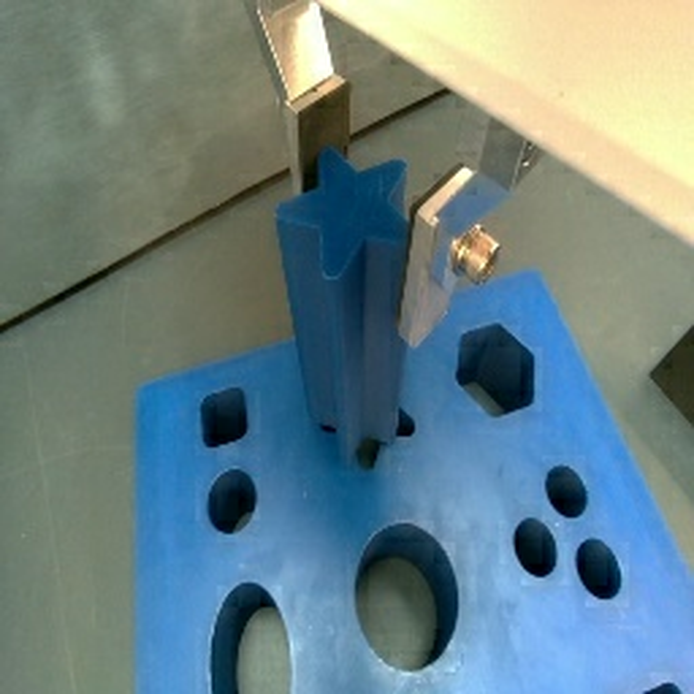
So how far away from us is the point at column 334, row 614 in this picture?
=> around 173 millimeters
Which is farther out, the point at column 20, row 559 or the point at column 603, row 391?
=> the point at column 603, row 391
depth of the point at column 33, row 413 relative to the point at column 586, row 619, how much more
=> around 97 millimeters
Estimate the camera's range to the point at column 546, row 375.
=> around 217 millimeters
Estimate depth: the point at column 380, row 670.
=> around 165 millimeters
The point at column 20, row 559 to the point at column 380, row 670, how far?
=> around 204 millimeters
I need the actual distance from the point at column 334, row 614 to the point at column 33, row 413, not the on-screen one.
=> around 221 millimeters
